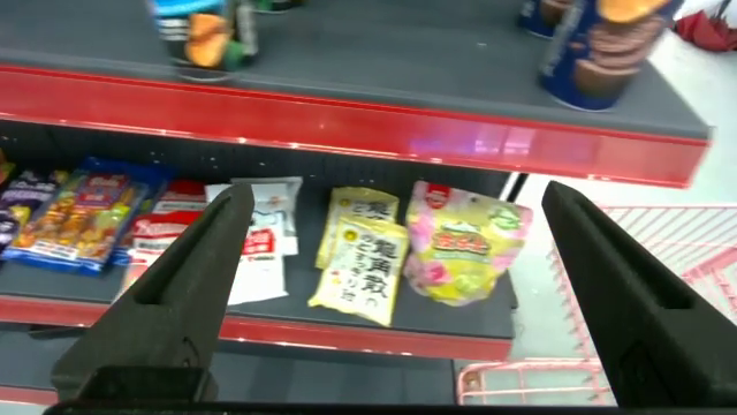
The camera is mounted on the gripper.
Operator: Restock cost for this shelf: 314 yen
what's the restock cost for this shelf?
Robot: The restock cost for this shelf is 314 yen.
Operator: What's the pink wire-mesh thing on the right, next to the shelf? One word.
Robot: Basket
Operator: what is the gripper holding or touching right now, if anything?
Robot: The gripper isn't holding anything; its fingers are open.
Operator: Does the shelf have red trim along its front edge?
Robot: Yes, it's red.
Operator: Is it more than 40 centimeters from the camera to the navy can at (599, 46)? Reply YES or NO.
Robot: NO
